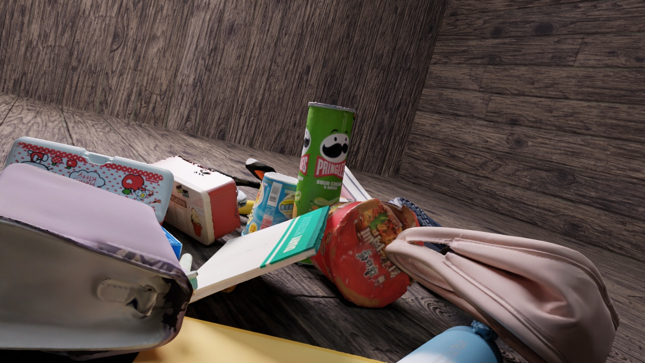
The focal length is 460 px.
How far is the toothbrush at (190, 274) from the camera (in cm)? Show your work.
Edge pixels: (183, 254), (197, 288)
Physical span across the line of sight ≈ 3.8 cm
Apparent span = √((197 − 183)² + (288 − 254)²) = 37 px
Distance from the camera = focal length × physical span ÷ apparent span = 460 × 3.8 ÷ 37 = 47.2 cm
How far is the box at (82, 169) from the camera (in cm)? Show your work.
Edge pixels: (13, 142), (170, 199)
Physical span across the line of sight ≈ 22.5 cm
Apparent span = √((170 − 13)² + (199 − 142)²) = 167 px
Distance from the camera = focal length × physical span ÷ apparent span = 460 × 22.5 ÷ 167 = 62.0 cm
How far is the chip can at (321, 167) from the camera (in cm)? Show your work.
Edge pixels: (321, 103), (303, 214)
Physical span across the line of sight ≈ 16.9 cm
Apparent span = √((321 − 303)² + (214 − 103)²) = 112 px
Distance from the camera = focal length × physical span ÷ apparent span = 460 × 16.9 ÷ 112 = 69.4 cm
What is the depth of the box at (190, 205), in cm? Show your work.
Edge pixels: (197, 163), (197, 240)
Physical span across the line of sight ≈ 11.6 cm
Apparent span = 240 − 163 = 77 px
Distance from the camera = focal length × physical span ÷ apparent span = 460 × 11.6 ÷ 77 = 69.3 cm
